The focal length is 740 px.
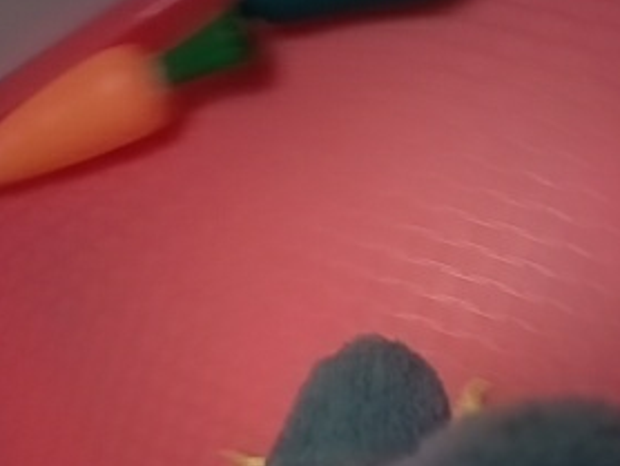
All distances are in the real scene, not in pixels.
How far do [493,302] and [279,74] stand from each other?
104 millimetres

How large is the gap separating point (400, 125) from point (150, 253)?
0.322 ft

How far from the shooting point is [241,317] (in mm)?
250

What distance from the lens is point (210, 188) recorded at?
25.8cm

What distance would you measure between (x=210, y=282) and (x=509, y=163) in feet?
0.351

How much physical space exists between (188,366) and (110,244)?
0.174 ft

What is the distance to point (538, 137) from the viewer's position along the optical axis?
0.221m

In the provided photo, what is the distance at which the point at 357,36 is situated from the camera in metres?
0.244

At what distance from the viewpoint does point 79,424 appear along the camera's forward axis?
10.55 inches

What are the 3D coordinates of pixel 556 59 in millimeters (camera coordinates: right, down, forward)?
(75, -54, 222)

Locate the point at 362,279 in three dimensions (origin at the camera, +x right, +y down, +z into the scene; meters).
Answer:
(0.016, 0.015, 0.236)

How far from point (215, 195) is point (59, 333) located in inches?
3.09

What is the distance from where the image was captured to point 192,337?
0.255 meters

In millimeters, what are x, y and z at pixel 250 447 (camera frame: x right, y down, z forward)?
(-20, 71, 245)

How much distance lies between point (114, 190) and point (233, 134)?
4.9cm

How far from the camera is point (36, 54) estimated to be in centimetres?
28.3

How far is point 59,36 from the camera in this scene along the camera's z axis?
283mm

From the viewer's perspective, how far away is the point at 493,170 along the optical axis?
225 millimetres
